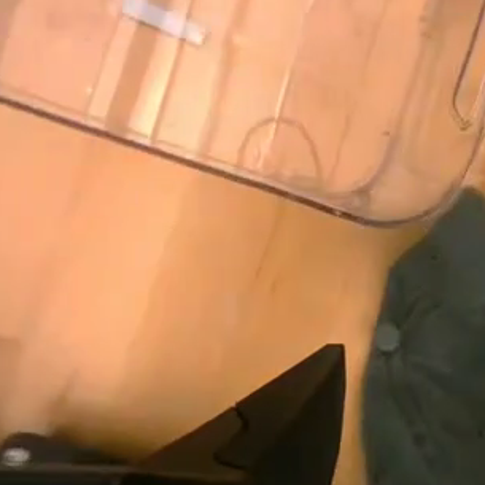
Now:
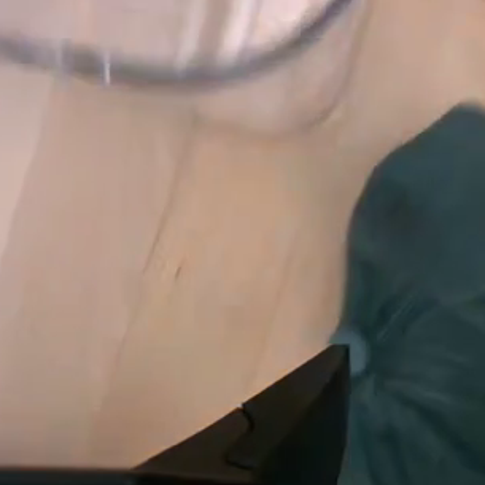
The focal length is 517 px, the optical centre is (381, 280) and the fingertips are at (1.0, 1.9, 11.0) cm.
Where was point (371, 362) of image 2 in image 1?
[400, 342]
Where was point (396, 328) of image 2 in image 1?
[414, 322]
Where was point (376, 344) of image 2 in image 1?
[403, 331]
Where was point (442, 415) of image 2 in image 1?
[442, 381]
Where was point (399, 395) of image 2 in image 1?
[415, 363]
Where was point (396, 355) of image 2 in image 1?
[414, 339]
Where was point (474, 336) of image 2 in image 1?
[464, 326]
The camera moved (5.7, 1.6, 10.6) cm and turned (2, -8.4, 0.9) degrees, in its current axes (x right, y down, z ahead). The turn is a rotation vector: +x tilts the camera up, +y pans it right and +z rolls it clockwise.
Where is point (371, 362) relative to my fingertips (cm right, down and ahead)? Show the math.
Match in image 1: (400, 342)
Lens distortion: small
With the camera's turn undone = (400, 342) rotated by (-2, 8.4, -0.9) degrees = (478, 361)
Parallax in x = 478 - 371 = 107 px
Pixels from centre = 478 - 381 = 97 px
Depth = (focal length · move right - pixels from centre · move ahead) / parallax = (517 · 5.7 - 97 · 10.6) / 107 = (2946.9 - 1028.2) / 107 = 1918.7 / 107 = 17.9 cm
Right of the camera = (x - centre x) · depth / focal length = (371 - 381) · 17.9 / 517 = -0.3 cm
Down from the camera = (y - centre y) · depth / focal length = (362 - 280) · 17.9 / 517 = 2.8 cm
From the fingertips = (right, down, depth) - fingertips = (-0.3, 2.8, 17.9) - (1.0, 1.9, 11.0) = (-1.3, 0.9, 6.9) cm
Between the fingers? no
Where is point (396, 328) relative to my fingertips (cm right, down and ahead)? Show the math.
Match in image 1: (414, 322)
Lens distortion: small
With the camera's turn undone = (414, 322) rotated by (-2, 8.4, -0.9) degrees = (492, 340)
Parallax in x = 492 - 396 = 96 px
Pixels from centre = 492 - 381 = 111 px
Depth = (focal length · move right - pixels from centre · move ahead) / parallax = (517 · 5.7 - 111 · 10.6) / 96 = (2946.9 - 1176.6) / 96 = 1770.3 / 96 = 18.4 cm
Right of the camera = (x - centre x) · depth / focal length = (396 - 381) · 18.4 / 517 = 0.5 cm
Down from the camera = (y - centre y) · depth / focal length = (328 - 280) · 18.4 / 517 = 1.7 cm
From the fingertips = (right, down, depth) - fingertips = (0.5, 1.7, 18.4) - (1.0, 1.9, 11.0) = (-0.5, -0.2, 7.4) cm
Between the fingers? no
